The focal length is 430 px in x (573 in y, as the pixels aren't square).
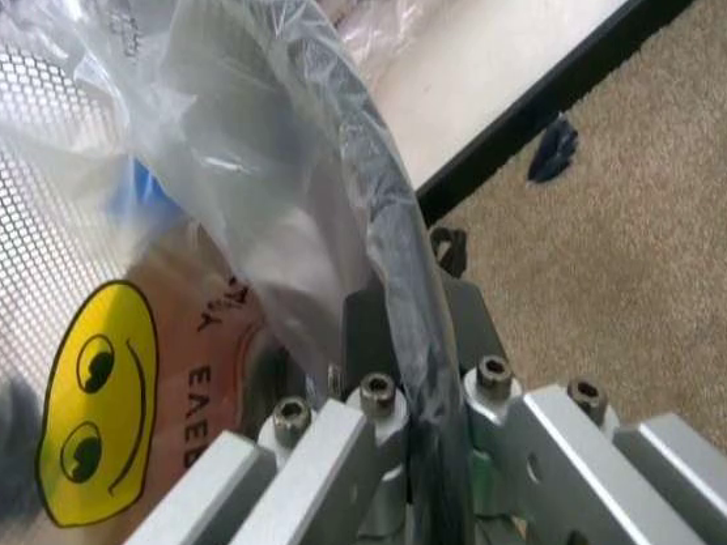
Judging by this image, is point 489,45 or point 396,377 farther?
point 489,45

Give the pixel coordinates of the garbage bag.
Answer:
[242,204]

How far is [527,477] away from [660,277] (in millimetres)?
379

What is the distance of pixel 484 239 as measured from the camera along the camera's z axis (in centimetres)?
51.1

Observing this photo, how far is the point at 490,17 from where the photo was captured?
0.418 metres

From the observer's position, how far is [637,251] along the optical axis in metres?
0.399

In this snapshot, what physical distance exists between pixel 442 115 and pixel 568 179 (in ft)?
0.481

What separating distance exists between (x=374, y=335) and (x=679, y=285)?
0.378 meters

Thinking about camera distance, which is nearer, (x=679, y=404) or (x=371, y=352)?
(x=371, y=352)

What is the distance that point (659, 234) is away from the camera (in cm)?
39.1

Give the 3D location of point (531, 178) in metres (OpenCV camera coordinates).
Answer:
(0.194, -0.082, 0.494)

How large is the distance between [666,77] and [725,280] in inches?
6.81

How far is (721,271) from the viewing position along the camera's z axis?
35.3 centimetres

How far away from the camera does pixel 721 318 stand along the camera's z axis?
34.3cm

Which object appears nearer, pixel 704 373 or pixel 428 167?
pixel 704 373

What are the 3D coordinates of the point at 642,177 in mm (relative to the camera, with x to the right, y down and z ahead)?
(273, -70, 417)

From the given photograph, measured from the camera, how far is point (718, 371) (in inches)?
13.16

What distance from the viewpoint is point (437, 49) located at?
0.430 m
